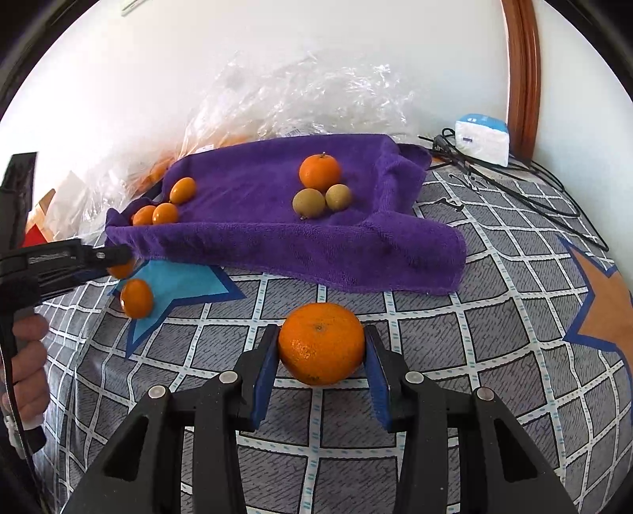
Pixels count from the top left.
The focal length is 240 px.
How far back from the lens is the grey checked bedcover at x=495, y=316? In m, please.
0.119
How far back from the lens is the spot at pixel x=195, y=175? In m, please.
0.333
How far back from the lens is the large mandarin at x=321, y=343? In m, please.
0.099
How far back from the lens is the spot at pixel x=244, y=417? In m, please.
0.062
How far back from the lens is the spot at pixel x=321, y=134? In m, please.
0.312
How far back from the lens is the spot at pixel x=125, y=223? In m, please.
0.237
